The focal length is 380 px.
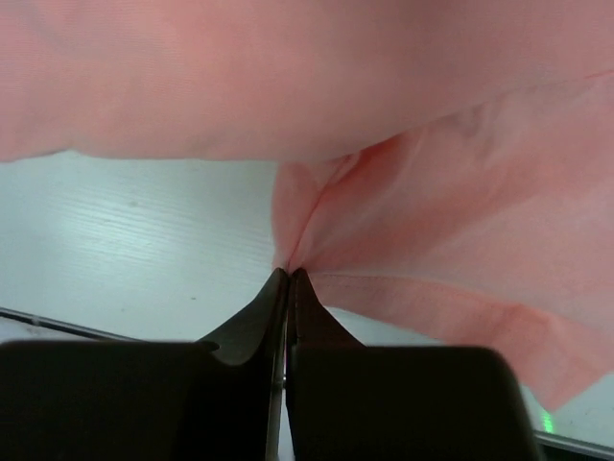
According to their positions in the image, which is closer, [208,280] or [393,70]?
[393,70]

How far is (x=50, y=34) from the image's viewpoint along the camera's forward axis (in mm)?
120

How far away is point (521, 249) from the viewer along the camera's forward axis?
0.146m

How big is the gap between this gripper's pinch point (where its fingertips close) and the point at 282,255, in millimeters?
23

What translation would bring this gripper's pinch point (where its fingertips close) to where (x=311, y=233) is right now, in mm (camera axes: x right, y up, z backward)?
(8, 18, -6)

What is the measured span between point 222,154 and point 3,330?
0.887 feet

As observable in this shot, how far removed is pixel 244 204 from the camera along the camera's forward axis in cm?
15.9

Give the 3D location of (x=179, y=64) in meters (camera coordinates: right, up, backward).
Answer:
(-0.041, 0.055, -0.119)

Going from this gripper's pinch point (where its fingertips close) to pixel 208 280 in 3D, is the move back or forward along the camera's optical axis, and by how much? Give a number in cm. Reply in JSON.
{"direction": "forward", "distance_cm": 5.2}

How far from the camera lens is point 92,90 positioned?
12.9cm

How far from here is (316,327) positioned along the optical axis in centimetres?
8.8

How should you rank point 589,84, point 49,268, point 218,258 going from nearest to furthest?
point 589,84 < point 218,258 < point 49,268

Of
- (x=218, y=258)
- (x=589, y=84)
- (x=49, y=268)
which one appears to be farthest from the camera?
(x=49, y=268)

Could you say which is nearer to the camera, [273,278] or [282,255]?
[273,278]

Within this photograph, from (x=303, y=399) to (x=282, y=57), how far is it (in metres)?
0.105

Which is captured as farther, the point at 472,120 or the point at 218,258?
the point at 218,258

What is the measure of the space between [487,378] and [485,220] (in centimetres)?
12.2

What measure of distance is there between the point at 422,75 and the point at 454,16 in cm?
1.6

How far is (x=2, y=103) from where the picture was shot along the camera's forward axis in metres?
0.139

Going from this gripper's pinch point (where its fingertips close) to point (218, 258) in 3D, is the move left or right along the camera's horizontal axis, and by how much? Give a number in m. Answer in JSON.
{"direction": "left", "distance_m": 0.038}

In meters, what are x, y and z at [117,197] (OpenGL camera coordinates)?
(-0.087, 0.018, -0.170)

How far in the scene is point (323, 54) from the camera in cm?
10.9

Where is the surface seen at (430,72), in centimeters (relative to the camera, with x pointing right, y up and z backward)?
(3.5, 4.7, -10.7)

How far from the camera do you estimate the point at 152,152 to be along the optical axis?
0.146 metres

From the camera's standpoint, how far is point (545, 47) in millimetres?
98

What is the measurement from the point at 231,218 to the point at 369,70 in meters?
0.086

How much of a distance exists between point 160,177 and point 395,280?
11.3 cm
